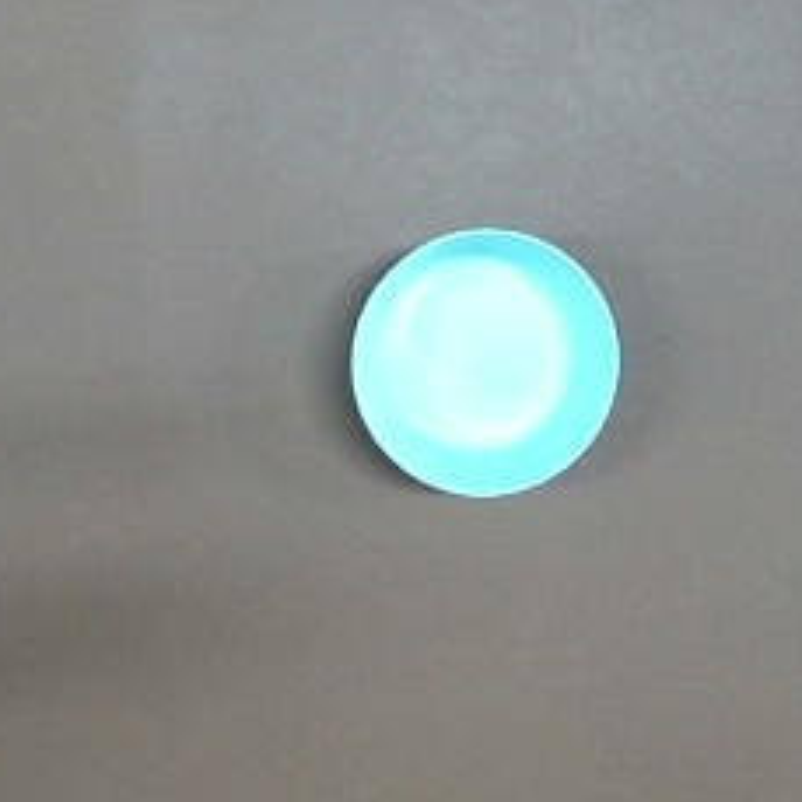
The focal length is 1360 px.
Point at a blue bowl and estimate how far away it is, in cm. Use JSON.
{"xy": [488, 355], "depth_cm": 64.6}
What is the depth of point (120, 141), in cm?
63.5
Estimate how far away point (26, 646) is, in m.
0.662
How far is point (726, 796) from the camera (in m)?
0.682
